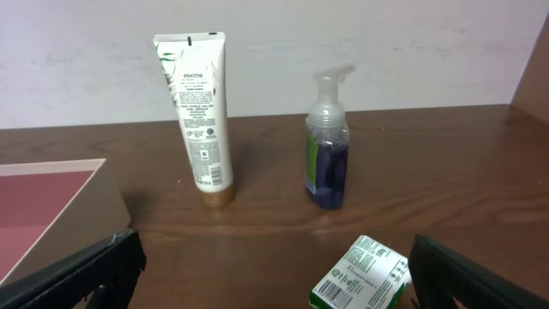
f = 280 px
Along the gripper's own axes, the tube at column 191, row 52 is offset from the fingertips by 8.4 cm left, 4.7 cm up and 22.9 cm forward.
